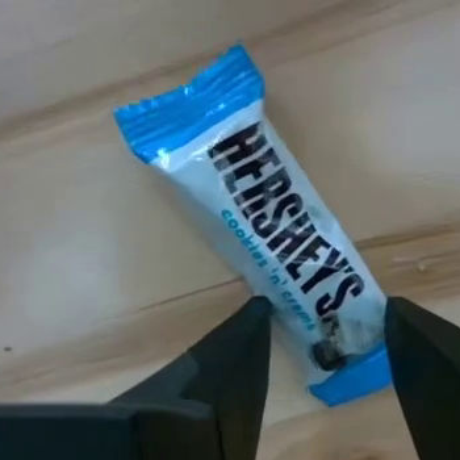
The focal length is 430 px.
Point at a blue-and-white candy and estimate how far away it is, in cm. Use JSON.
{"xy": [275, 225], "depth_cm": 9.5}
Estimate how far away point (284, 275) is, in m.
0.098
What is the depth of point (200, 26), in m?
0.099
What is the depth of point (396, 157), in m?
0.106
